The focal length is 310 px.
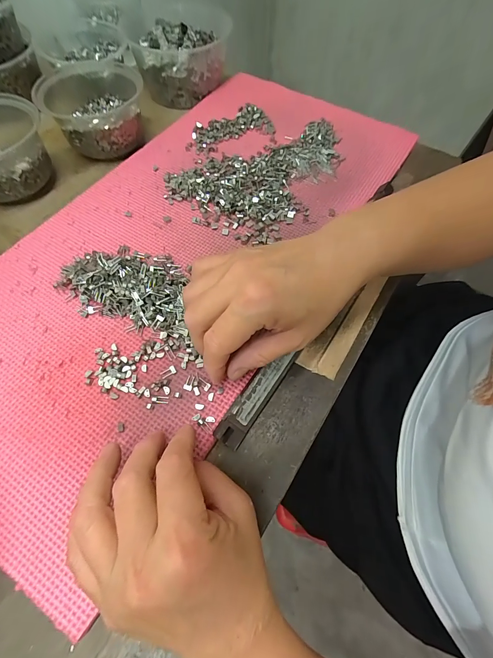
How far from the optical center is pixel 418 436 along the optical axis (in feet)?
0.969

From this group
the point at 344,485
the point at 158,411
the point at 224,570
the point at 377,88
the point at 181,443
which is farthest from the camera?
the point at 377,88

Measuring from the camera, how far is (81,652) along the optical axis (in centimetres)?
17.5

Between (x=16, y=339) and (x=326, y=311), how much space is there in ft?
0.814

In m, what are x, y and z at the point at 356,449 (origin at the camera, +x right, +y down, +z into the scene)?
(0.127, 0.140, 0.346)

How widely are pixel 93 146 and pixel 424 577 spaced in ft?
1.827

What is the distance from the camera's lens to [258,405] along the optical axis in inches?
9.10

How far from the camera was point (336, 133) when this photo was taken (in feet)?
1.264

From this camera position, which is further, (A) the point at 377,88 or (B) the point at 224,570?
(A) the point at 377,88

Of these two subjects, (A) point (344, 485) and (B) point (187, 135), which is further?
(B) point (187, 135)

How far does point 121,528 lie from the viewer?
5.72 inches

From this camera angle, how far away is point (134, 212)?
32.8 cm

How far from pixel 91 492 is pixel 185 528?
5.7 cm

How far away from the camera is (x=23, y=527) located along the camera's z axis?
19.0cm

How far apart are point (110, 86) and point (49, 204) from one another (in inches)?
6.98

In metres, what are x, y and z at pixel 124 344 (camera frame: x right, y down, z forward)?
(-0.100, 0.014, 0.254)

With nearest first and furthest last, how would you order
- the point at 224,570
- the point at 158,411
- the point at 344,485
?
the point at 224,570 → the point at 158,411 → the point at 344,485

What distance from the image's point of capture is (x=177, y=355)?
9.76 inches

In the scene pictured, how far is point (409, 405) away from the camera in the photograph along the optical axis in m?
0.325

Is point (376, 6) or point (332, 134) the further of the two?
point (376, 6)

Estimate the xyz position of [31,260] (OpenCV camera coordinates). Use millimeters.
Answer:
(-203, -64, 295)

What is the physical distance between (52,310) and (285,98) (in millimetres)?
419

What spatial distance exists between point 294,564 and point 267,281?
2.855ft
